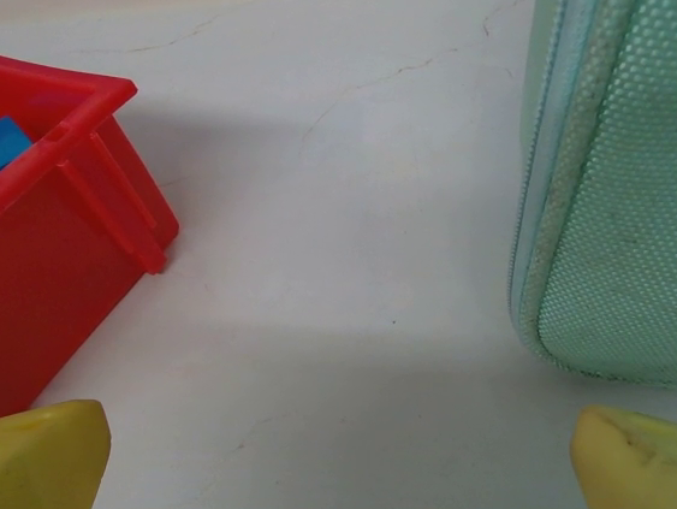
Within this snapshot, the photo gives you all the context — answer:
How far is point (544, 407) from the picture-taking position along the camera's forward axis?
0.503 ft

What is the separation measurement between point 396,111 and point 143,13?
0.280 metres

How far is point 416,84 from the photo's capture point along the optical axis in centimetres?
27.8

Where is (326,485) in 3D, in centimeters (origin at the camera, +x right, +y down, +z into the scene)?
(-0.4, 7.3, 14.8)

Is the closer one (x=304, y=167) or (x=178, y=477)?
(x=178, y=477)

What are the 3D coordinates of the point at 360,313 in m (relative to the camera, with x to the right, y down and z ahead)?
(0.009, 0.023, 0.186)

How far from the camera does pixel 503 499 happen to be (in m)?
0.139

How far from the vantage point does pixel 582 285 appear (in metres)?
0.114

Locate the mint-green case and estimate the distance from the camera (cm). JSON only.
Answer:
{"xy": [637, 173], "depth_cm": 8.6}

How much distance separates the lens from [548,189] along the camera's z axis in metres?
0.097

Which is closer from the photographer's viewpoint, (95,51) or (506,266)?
(506,266)

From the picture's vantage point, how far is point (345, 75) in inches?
11.61

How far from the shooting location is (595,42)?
0.072m

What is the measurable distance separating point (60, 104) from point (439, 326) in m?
0.177

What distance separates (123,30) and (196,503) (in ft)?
1.266

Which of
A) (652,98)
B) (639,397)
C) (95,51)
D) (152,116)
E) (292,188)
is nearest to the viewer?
(652,98)

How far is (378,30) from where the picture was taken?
0.326 metres

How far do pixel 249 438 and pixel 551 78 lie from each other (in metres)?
0.140
